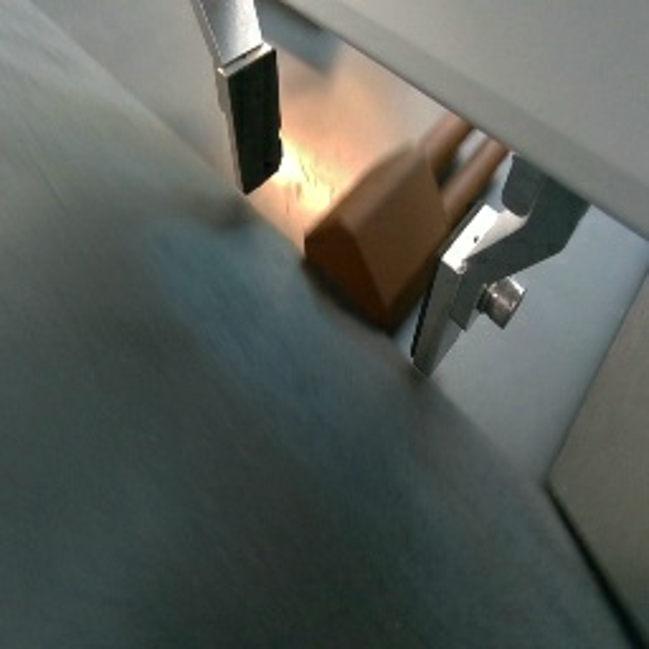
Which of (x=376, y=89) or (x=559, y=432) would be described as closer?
(x=559, y=432)

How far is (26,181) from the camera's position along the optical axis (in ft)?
0.28

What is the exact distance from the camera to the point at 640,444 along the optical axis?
0.11 m

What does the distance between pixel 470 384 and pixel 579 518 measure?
0.05m

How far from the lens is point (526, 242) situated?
3.42 inches

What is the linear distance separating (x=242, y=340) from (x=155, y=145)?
0.361 ft

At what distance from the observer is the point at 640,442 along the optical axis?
10.8 centimetres

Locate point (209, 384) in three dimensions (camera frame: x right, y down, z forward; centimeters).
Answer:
(-1.9, 0.8, 6.8)

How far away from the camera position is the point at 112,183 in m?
0.11

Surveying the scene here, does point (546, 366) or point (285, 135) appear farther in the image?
point (285, 135)

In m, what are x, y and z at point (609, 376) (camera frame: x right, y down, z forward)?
(0.097, 0.013, 0.130)

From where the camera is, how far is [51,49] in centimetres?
19.2

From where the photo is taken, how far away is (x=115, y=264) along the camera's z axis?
0.08 meters

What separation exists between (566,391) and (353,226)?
3.54 inches

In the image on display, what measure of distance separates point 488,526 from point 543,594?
1.3 centimetres

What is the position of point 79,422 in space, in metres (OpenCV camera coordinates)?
(-0.030, 0.009, 0.049)

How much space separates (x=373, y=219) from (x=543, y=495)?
0.08 metres

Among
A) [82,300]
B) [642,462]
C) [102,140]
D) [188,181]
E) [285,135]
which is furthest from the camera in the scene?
[285,135]

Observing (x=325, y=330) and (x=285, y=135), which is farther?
(x=285, y=135)

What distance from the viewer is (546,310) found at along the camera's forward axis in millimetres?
157

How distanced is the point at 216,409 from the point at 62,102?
12.4 centimetres

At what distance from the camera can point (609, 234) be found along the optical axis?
17.3cm

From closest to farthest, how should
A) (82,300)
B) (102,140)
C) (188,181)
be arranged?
(82,300)
(102,140)
(188,181)
